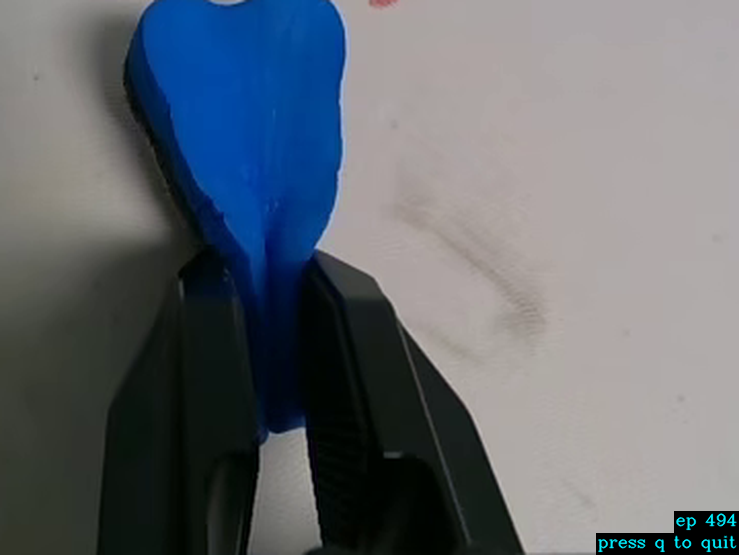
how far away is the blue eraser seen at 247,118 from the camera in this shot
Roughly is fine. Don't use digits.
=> thirteen centimetres
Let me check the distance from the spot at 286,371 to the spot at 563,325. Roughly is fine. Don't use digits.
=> seven centimetres
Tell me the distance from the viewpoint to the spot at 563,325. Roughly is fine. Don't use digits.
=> seventeen centimetres
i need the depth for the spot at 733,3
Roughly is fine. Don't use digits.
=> twenty centimetres
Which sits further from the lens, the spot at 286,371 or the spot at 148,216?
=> the spot at 148,216
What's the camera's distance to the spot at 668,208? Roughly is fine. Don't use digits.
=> eighteen centimetres
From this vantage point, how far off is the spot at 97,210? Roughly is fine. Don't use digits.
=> fifteen centimetres
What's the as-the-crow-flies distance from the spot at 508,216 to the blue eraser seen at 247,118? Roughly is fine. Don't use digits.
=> six centimetres
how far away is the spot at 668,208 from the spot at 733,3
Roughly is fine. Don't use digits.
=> six centimetres
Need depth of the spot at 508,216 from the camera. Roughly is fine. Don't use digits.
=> seventeen centimetres
